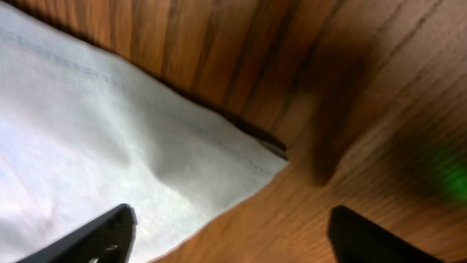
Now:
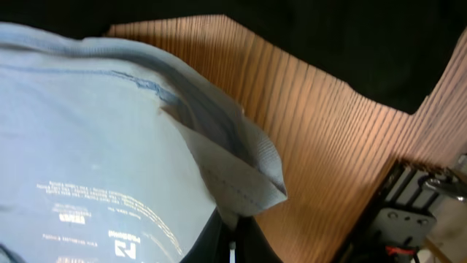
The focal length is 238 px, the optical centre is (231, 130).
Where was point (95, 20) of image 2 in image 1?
out of view
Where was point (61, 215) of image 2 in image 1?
out of view
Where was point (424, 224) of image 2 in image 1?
out of view
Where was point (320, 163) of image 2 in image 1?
out of view
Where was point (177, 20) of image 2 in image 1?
out of view
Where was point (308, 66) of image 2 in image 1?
out of view
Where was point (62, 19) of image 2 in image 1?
out of view
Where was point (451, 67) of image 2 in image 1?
out of view
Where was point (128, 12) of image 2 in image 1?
out of view
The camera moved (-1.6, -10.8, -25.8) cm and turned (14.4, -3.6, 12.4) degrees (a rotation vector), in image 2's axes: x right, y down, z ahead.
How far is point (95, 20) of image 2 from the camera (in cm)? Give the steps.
Match in image 1: out of view, so can't triangulate
Estimated depth ≈ 22.8 cm
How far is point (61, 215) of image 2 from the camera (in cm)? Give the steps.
Match in image 1: out of view, so can't triangulate
Estimated depth ≈ 38.3 cm
